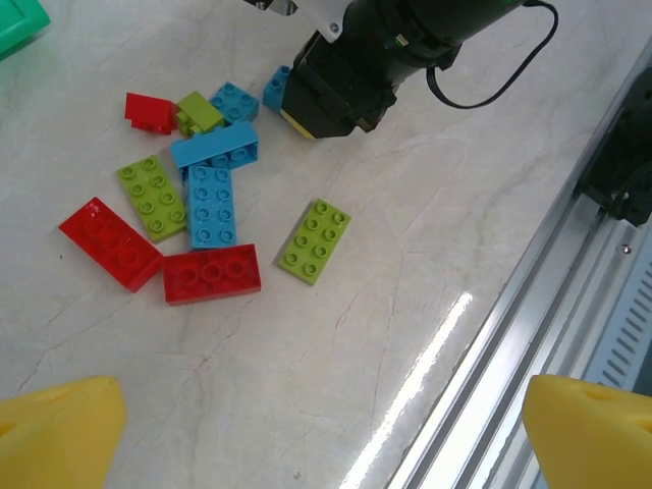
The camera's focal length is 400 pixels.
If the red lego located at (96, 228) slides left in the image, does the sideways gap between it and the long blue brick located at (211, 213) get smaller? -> no
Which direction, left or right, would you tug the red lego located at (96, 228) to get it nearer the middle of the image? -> right
